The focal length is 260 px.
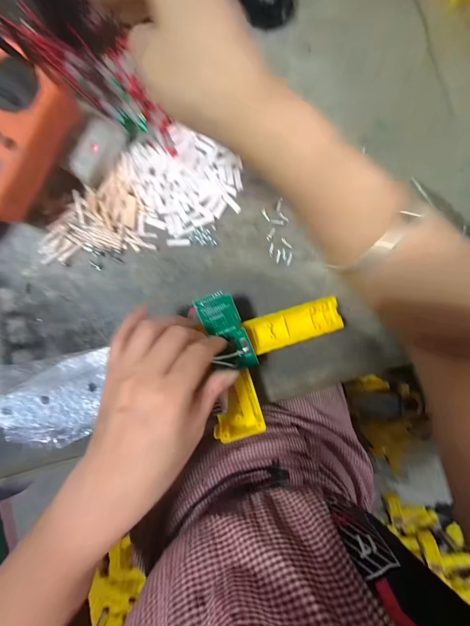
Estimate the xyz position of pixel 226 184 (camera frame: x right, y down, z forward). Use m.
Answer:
(-0.009, -0.135, 0.272)

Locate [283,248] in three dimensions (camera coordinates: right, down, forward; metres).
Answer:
(0.051, -0.069, 0.274)

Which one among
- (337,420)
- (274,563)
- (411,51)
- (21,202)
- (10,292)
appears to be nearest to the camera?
(274,563)

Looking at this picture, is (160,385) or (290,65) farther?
(290,65)

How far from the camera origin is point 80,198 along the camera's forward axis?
25.9 cm

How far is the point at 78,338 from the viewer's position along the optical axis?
0.261 metres

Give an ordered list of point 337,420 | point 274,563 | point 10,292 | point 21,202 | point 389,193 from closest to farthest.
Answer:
point 389,193 → point 274,563 → point 21,202 → point 10,292 → point 337,420

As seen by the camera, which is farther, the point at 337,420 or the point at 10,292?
the point at 337,420

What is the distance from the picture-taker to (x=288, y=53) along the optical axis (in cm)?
28.0

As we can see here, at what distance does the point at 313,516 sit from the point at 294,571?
0.149 feet

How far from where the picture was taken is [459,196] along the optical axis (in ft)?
0.949

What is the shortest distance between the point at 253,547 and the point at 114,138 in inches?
14.63

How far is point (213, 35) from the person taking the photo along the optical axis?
127 millimetres

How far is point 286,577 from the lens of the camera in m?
0.179

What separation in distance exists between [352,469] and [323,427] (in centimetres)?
6.9

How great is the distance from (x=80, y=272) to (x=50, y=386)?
0.113 m

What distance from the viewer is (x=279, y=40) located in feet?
0.910

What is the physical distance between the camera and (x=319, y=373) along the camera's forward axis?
276 millimetres

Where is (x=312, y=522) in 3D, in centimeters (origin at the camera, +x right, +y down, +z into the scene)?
(6.4, 17.3, 21.4)

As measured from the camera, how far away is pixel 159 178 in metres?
0.264

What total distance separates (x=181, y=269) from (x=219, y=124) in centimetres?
14.6

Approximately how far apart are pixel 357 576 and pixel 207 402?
0.151 m

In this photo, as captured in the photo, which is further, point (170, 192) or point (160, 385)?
point (170, 192)
